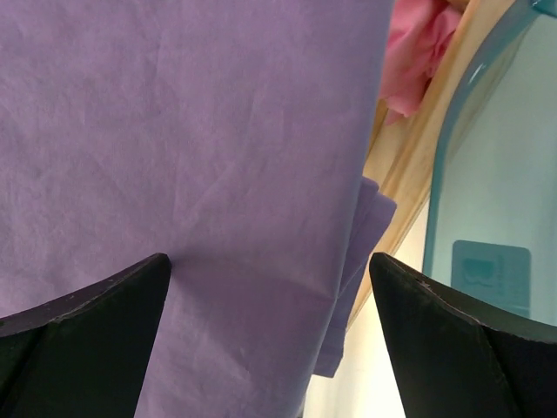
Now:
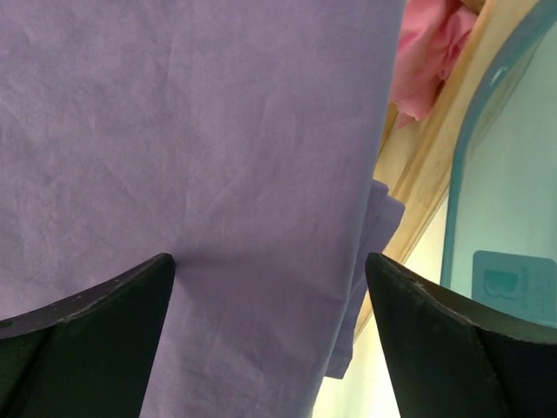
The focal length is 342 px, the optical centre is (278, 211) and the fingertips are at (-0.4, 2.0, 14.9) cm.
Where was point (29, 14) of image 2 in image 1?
[22, 10]
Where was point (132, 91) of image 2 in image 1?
[122, 85]
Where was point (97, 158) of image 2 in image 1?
[86, 152]
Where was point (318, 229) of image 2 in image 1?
[307, 225]
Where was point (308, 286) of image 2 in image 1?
[297, 284]
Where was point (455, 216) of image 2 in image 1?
[436, 208]
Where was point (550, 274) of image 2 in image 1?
[524, 262]
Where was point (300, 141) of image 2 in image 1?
[286, 135]
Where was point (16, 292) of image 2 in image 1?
[7, 283]
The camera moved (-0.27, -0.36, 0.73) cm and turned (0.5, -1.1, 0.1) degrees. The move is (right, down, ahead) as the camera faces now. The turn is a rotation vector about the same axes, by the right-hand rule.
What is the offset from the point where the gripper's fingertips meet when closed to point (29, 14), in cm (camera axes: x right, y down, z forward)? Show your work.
Match in image 1: (22, 10)
Lens distortion: small
Corrected for the turn = (22, 10) rotated by (-0.5, 1.1, -0.1) degrees = (33, 17)
Parallax in x = 33 - 29 = 4 px, too small to triangulate
Estimated depth ≈ 15.4 cm
Right of the camera ≈ -11.4 cm
Down from the camera ≈ -9.0 cm
Offset = (right, down, depth) - fingertips = (-11.4, -9.0, 15.4) - (-0.4, 2.0, 14.9) = (-11.0, -11.0, 0.5) cm
Between the fingers? no
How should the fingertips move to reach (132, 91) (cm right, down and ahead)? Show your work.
Match in image 1: (122, 85)
Lens distortion: small
Corrected for the turn = (122, 85) rotated by (-0.5, 1.1, -0.1) degrees = (130, 90)
Parallax in x = 130 - 132 = -2 px, too small to triangulate
Estimated depth ≈ 15.5 cm
Right of the camera = (x - centre x) × depth / focal length = (132 - 278) × 15.5 / 342 = -6.6 cm
Down from the camera = (y - centre y) × depth / focal length = (91 - 211) × 15.5 / 342 = -5.4 cm
Offset = (right, down, depth) - fingertips = (-6.6, -5.4, 15.5) - (-0.4, 2.0, 14.9) = (-6.2, -7.4, 0.6) cm
Between the fingers? no
